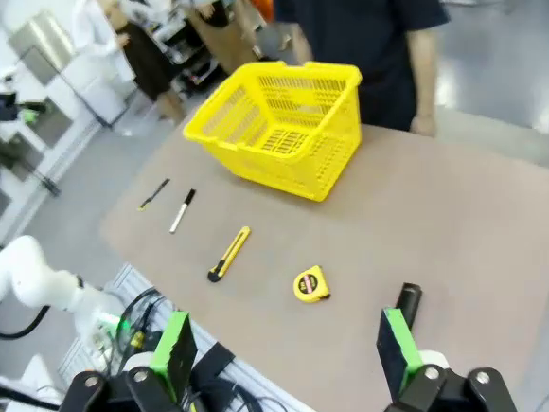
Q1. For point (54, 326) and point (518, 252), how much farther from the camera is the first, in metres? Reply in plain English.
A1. The depth of point (54, 326) exceeds that of point (518, 252) by 1.73 m.

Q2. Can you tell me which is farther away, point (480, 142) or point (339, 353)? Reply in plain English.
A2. Comparing how far point (480, 142) and point (339, 353) are from the camera, the farther is point (480, 142).

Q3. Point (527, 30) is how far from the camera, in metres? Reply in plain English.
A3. Along the camera's viewing axis, point (527, 30) is 1.97 m out.

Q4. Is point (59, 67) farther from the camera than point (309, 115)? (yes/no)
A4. yes

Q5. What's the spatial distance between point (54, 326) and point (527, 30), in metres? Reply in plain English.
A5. Measured in 3D, the distance from point (54, 326) to point (527, 30) is 4.47 m.

